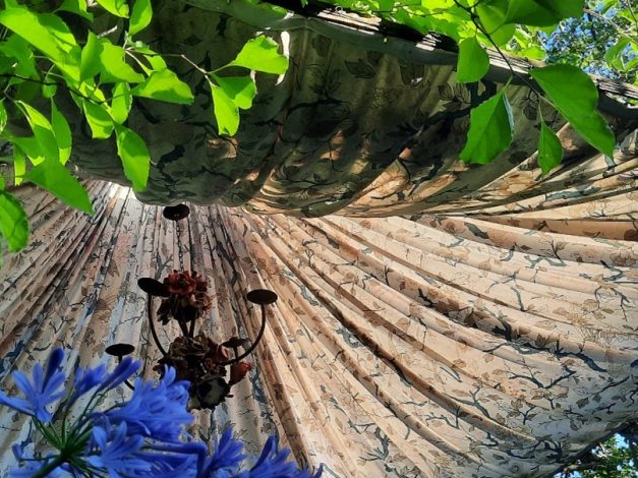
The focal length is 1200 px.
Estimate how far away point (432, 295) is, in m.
3.601
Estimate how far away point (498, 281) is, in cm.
344.7
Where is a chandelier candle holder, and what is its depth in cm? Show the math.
Position in the image: (193, 345)
Edges: (165, 208), (222, 400)
Size in the image = sqrt((222 - 165)**2 + (400 - 208)**2) = 200 px
Actual size ~ 58.5 cm
Depth = focal length * actual size / size in the image = 1200 * 58.5 / 200 = 351.0 cm
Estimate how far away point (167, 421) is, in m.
1.142
